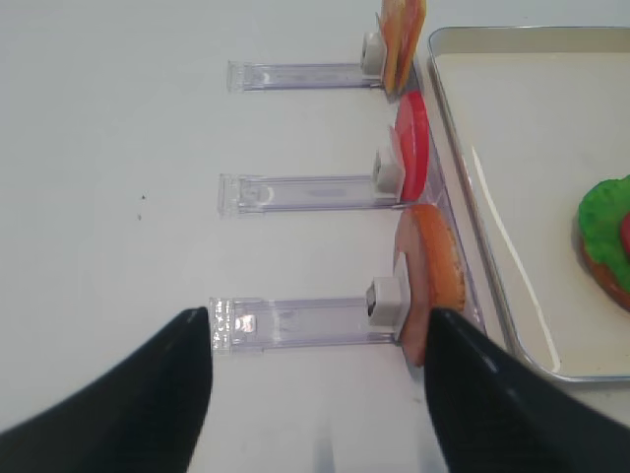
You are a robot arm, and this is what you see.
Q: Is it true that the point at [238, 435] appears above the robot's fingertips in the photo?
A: no
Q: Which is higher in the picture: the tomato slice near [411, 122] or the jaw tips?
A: the tomato slice near [411, 122]
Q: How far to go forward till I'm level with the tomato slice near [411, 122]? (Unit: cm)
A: 24
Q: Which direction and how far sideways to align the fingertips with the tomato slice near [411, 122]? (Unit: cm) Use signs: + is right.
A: 7
